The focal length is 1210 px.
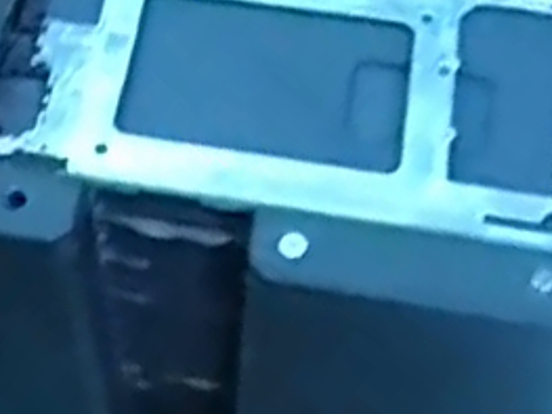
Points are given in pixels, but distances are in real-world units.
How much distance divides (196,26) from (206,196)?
0.165ft

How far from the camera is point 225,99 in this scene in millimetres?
302

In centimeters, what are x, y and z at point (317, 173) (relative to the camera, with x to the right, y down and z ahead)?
(1.0, -0.8, 28.8)

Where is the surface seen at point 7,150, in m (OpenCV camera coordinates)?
(-0.064, -0.013, 0.285)

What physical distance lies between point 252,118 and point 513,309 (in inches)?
3.03

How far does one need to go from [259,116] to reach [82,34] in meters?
0.050

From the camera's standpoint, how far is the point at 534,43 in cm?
31.1

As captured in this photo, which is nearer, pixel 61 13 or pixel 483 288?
pixel 483 288

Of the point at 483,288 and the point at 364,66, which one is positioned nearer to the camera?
the point at 483,288

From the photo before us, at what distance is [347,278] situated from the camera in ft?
0.908

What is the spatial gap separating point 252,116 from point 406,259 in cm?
5.3

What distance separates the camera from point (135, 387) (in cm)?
40.6

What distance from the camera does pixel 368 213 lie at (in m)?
0.285

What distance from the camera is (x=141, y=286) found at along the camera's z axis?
1.111 feet

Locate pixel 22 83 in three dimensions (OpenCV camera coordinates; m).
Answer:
(-0.063, -0.031, 0.297)

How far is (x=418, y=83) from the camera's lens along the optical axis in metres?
0.303

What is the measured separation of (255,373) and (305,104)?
79mm

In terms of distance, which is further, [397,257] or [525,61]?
[525,61]

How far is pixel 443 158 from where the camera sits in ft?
0.958

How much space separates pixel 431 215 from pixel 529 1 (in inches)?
2.74

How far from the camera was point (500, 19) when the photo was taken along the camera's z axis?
1.034 ft
